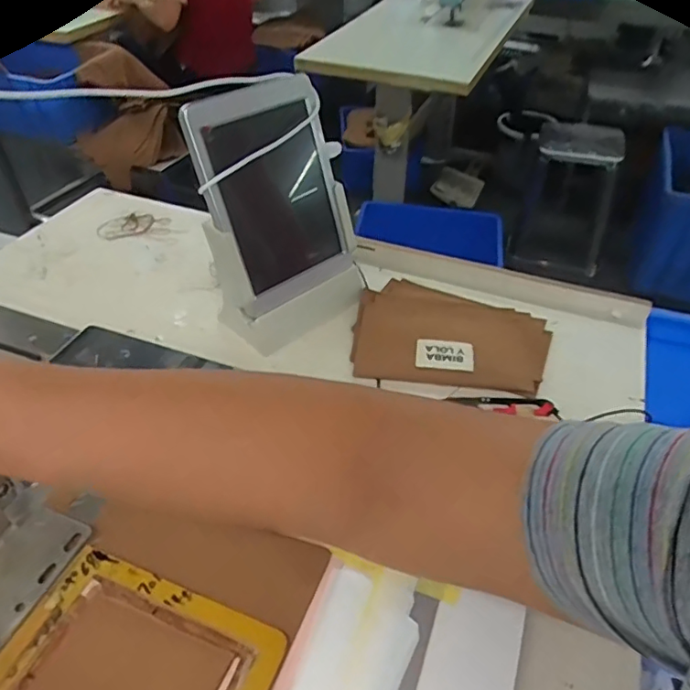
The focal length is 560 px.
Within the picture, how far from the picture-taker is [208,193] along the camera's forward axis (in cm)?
52.8

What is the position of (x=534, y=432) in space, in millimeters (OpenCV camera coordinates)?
(89, 41, 263)

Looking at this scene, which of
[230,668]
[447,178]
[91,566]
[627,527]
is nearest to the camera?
[627,527]

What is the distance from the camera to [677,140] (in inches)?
81.07

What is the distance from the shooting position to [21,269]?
72.1cm

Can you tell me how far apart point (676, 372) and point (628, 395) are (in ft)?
0.79

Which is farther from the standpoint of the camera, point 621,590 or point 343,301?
point 343,301

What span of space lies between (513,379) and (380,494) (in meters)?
0.33

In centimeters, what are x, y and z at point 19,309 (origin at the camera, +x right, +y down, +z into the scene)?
(-37.6, -4.1, 64.6)

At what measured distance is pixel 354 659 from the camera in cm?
35.9

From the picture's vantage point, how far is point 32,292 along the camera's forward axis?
68.0 cm

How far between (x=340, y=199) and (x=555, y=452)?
1.479 feet

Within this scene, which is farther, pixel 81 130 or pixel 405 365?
pixel 81 130

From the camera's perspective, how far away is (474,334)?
60.6 cm

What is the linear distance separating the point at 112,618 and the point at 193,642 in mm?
61

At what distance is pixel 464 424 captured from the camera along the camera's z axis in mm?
276

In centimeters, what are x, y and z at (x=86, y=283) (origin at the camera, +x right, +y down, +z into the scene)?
(-31.9, -7.6, 69.1)

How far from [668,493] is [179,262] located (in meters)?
0.66

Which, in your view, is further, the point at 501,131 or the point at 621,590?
the point at 501,131

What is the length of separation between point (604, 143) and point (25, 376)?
7.624 ft

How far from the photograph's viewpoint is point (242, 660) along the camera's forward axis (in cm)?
36.0

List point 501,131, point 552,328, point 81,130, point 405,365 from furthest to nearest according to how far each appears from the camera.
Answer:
1. point 501,131
2. point 81,130
3. point 552,328
4. point 405,365

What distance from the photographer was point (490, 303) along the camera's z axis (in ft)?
2.26
